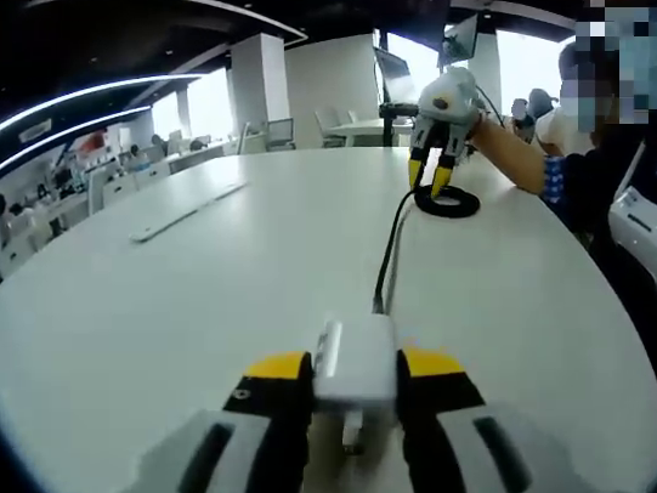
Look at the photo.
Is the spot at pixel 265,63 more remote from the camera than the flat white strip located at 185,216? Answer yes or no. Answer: Yes
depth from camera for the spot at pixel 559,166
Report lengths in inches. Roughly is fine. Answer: 11
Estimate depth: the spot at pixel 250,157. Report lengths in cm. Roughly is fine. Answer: 99
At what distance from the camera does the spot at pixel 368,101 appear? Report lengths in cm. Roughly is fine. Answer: 431
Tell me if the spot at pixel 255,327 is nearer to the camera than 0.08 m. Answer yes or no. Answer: No
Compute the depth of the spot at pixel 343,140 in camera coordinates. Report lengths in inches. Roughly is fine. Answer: 106
